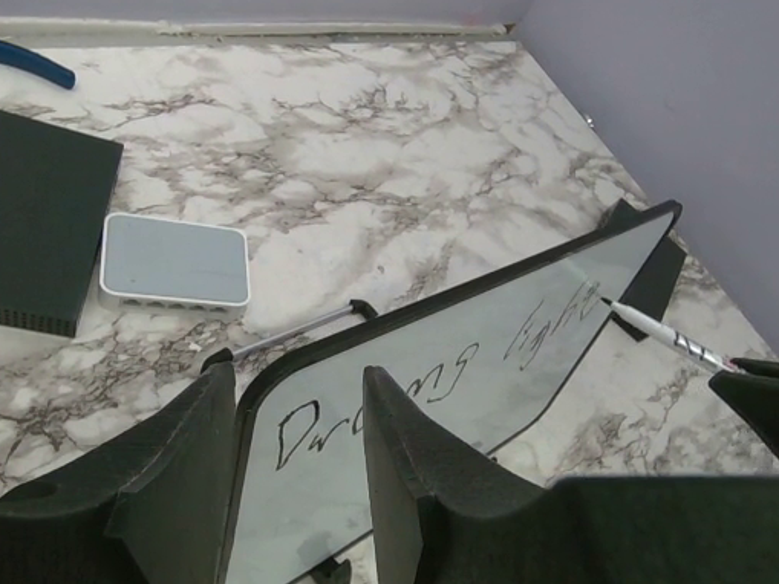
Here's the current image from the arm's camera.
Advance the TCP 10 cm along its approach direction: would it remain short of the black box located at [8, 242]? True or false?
true
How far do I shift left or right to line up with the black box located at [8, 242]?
I'd say 193 mm to the left.
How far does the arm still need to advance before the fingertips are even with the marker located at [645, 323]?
Something like 130 mm.
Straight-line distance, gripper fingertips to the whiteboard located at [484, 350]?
166 mm away.
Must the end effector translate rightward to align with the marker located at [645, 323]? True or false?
true
